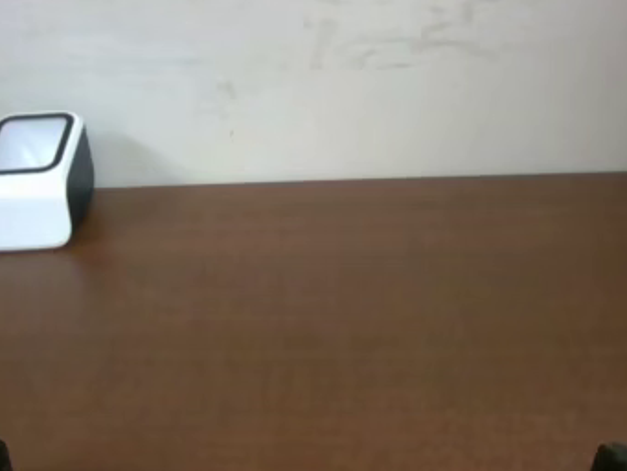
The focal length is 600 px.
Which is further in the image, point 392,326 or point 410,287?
point 410,287

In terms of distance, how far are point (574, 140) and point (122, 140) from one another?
46.6 cm

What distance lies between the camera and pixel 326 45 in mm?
574

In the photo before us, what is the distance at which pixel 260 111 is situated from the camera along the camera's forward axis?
1.983 ft

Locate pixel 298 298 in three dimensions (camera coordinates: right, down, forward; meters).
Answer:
(-0.011, 0.047, 0.439)

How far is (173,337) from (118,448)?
97mm

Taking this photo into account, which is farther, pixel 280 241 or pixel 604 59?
pixel 604 59

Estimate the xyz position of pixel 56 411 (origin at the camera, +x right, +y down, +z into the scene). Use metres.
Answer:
(-0.151, 0.103, 0.343)

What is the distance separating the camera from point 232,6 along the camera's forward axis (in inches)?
21.93

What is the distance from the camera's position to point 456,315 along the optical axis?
16.30 inches

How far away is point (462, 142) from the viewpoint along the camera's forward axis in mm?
619

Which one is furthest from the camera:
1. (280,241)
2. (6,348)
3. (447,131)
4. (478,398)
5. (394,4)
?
(447,131)

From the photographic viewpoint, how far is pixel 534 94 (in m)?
0.60

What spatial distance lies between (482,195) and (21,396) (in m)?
0.43

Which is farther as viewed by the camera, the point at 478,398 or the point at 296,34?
the point at 296,34

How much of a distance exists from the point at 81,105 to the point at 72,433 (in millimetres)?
380

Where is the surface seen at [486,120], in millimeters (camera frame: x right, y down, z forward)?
(174, -115, 608)

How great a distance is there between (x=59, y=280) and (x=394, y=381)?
28.2cm

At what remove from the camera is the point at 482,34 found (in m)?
0.57

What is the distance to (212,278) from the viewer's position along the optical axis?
1.532 feet

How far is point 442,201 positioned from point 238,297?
0.24m

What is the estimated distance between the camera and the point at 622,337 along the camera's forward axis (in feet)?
1.27

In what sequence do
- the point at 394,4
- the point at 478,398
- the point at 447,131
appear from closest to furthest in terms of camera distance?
the point at 478,398 → the point at 394,4 → the point at 447,131
